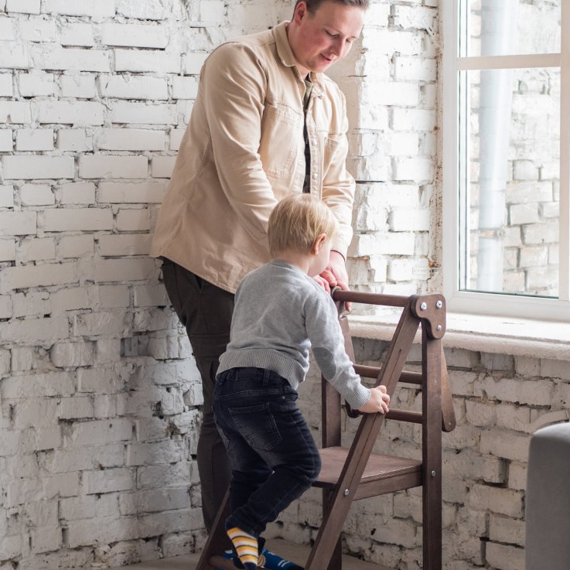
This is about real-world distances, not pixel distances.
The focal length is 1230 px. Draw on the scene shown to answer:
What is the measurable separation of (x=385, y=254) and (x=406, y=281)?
12 centimetres

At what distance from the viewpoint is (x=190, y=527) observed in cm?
391

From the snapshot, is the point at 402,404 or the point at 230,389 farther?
the point at 402,404

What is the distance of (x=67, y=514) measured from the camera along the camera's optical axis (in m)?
3.65

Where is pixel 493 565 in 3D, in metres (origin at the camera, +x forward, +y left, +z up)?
(3.43, -0.59, -0.79)

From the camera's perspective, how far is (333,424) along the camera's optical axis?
346cm

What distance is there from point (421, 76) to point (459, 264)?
1.98 ft

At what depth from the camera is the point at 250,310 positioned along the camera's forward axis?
2.98 meters

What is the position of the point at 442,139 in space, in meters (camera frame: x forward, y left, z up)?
(3.89, -0.50, 0.46)

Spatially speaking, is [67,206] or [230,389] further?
[67,206]

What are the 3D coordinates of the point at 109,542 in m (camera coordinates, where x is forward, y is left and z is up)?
(3.74, 0.54, -0.79)

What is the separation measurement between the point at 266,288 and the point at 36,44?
1.11 metres

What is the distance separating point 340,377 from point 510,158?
3.64 ft

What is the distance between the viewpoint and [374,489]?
3.11m

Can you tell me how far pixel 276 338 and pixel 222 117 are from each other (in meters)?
0.70

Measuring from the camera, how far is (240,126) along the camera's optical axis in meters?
3.30

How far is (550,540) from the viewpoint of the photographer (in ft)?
7.36

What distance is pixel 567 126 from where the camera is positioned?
353 cm

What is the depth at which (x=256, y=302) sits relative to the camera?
2968mm

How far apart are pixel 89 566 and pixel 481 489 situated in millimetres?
1206
